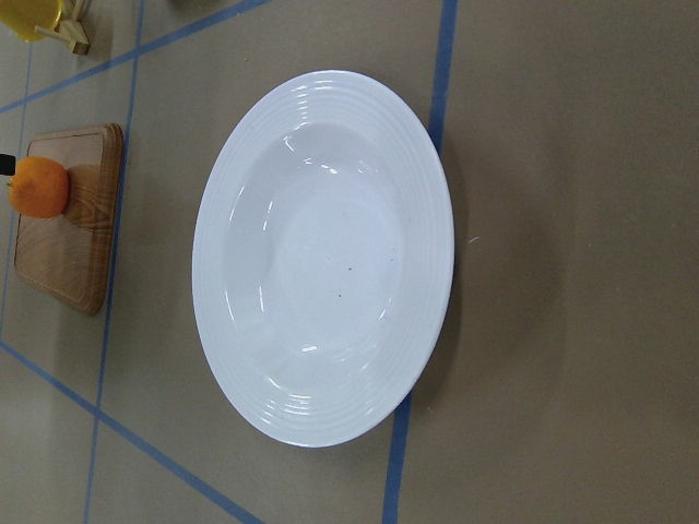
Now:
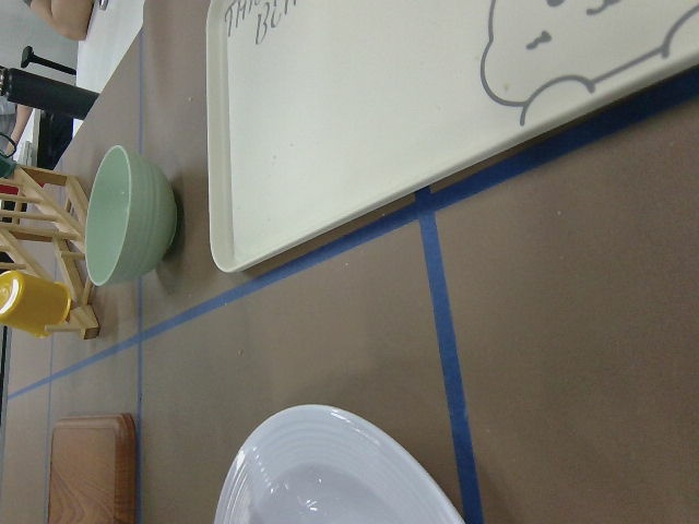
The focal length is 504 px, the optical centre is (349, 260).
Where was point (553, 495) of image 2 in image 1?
[501, 147]
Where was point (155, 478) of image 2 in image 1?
[140, 178]
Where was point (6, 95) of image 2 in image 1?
out of view
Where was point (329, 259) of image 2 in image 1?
out of view
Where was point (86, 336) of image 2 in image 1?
[75, 50]
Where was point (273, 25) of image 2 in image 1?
out of view
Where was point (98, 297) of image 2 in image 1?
[91, 14]
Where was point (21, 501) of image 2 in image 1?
out of view
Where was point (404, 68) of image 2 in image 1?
out of view
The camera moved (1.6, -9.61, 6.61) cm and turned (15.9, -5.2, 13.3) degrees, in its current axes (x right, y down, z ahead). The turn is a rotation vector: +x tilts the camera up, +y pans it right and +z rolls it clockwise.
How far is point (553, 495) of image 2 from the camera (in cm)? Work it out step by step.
Same point in image 1: (501, 147)
Lens distortion: small
Corrected for the turn = (501, 147) rotated by (-15.9, 5.2, -13.3) degrees = (532, 249)
Parallax in y = 249 - 495 = -246 px
Pixels from centre = 249 - 260 = -11 px
Depth = (focal length * move down - pixels from centre * move ahead) / parallax = (504 * (-9.61) - (-11) * 6.61) / (-246) = (-4843.44 - (-72.71)) / (-246) = -4770.73 / (-246) = 19.4 cm
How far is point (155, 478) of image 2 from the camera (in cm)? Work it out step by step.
Same point in image 1: (140, 178)
Lens distortion: small
Corrected for the turn = (140, 178) rotated by (-15.9, 5.2, -13.3) degrees = (194, 362)
Parallax in y = 362 - 478 = -116 px
Pixels from centre = 362 - 260 = 102 px
Depth = (focal length * move down - pixels from centre * move ahead) / parallax = (504 * (-9.61) - 102 * 6.61) / (-116) = (-4843.44 - 674.22) / (-116) = -5517.66 / (-116) = 47.6 cm
